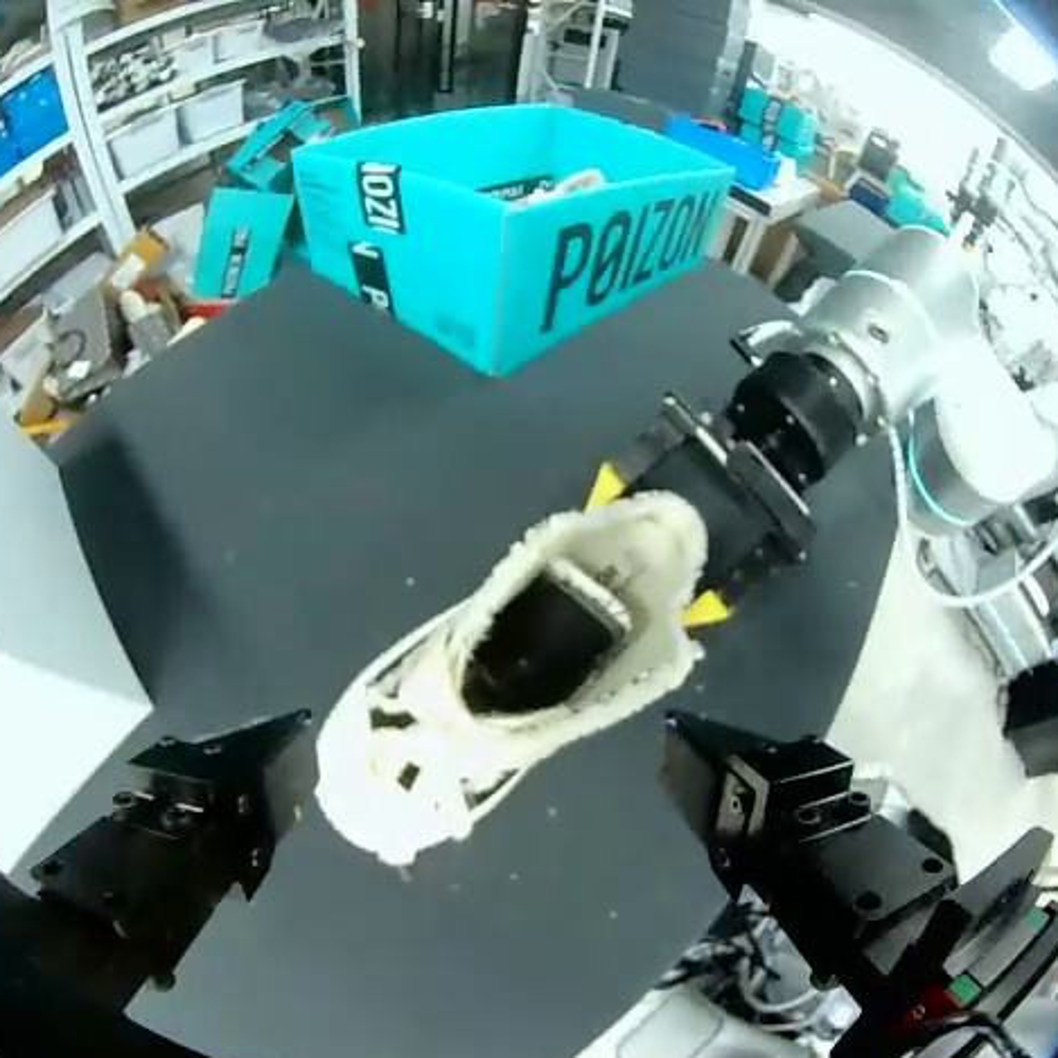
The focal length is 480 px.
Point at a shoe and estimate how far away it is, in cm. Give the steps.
Position in the image: (571, 641)
Edges: (467, 601), (567, 743)
Apparent size = √((567 - 467)² + (743 - 601)²) = 174 px
Physical size ≈ 7.2 cm
Distance = focal length · physical size / apparent size = 480 · 7.2 / 174 = 19.9 cm
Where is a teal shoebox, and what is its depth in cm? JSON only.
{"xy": [416, 226], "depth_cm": 29.1}
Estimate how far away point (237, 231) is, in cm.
110.1
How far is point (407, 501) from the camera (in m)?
0.32
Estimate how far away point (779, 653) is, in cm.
28.9
